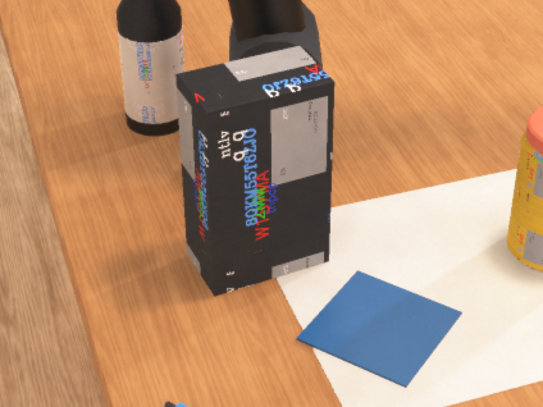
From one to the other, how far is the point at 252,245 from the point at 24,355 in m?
0.922

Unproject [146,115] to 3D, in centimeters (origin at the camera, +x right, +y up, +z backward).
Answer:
(-12.4, 8.7, -116.1)

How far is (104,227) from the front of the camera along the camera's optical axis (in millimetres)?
1057

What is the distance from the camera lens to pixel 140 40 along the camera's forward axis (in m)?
1.110

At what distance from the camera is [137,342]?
3.077 ft

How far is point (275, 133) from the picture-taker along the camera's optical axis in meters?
0.909

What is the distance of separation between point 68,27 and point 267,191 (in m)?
0.517

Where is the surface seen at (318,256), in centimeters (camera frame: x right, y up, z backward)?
(4.0, -4.6, -100.5)

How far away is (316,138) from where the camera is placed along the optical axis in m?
0.929

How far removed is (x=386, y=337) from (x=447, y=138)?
30.3cm

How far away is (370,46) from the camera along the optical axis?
132.0cm

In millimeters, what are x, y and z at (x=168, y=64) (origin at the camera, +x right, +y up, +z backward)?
(-100, 135, -1132)

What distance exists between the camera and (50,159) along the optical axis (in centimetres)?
114.4

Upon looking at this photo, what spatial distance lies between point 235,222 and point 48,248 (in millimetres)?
1111

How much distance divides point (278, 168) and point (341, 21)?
484mm

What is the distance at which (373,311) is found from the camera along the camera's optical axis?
95.9 centimetres

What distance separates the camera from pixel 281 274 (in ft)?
3.272
